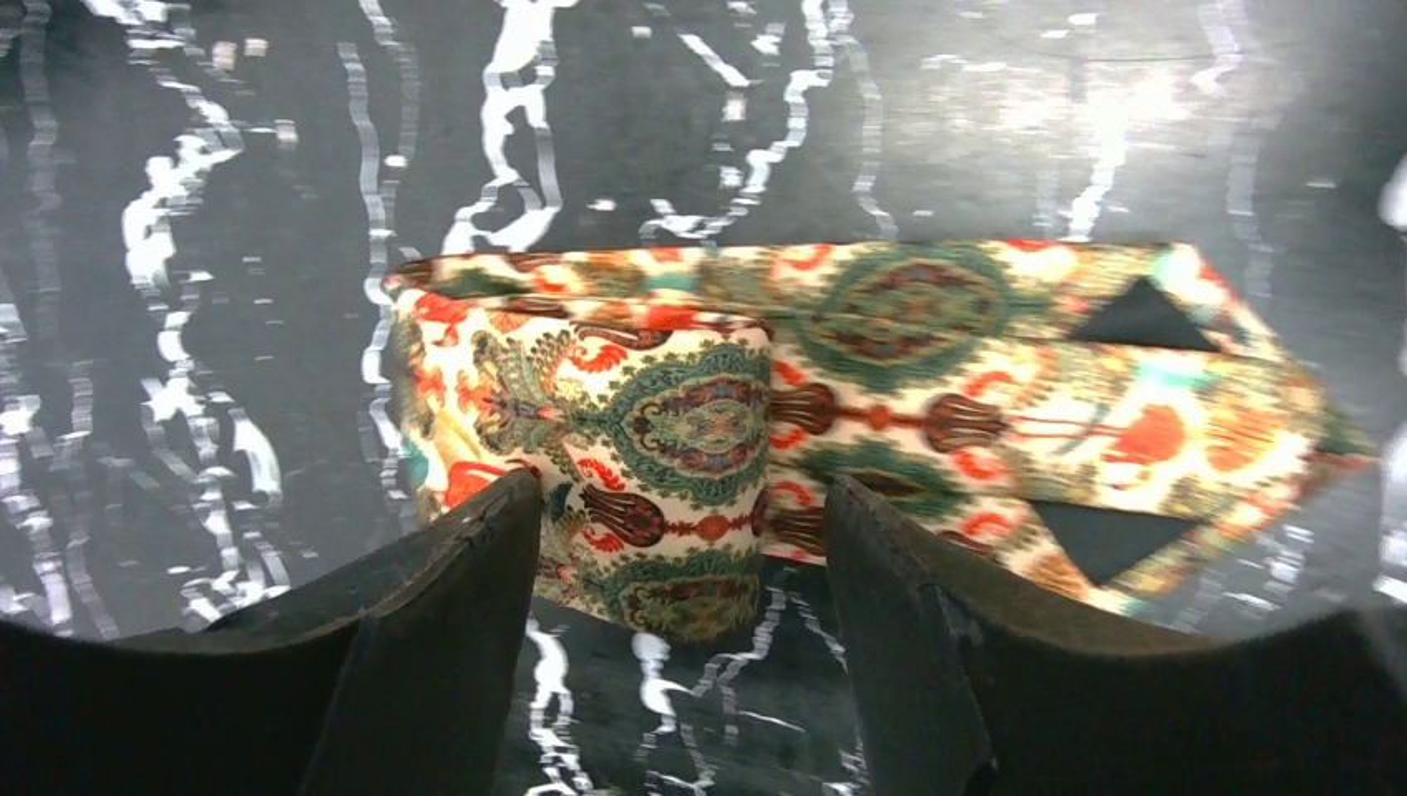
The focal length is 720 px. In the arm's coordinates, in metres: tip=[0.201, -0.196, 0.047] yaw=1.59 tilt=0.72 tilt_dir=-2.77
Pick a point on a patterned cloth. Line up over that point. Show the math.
Patterned cloth: pixel (662, 440)
Going straight down, the gripper lands at: (679, 490)
Gap right in the image ≈ 0.003 m
Gap up in the image ≈ 0.015 m
Image right, in the arm's axes = (cos(yaw), sin(yaw)) = (cos(1.59), sin(1.59)) = (-0.019, 1.000)
Image up, in the arm's axes = (-sin(yaw), cos(yaw)) = (-1.000, -0.019)
Move = gap right · image right + gap up · image up = 0.003 · (-0.019, 1.000) + 0.015 · (-1.000, -0.019) = (-0.015, 0.003) m
Goal = tip + move = (0.201, -0.196) + (-0.015, 0.003) = (0.186, -0.193) m
Distance to move = √((-0.015)² + 0.003²) = 0.015 m
Lined up before moving (within 0.02 m)? 0.015 < 0.02, so yes
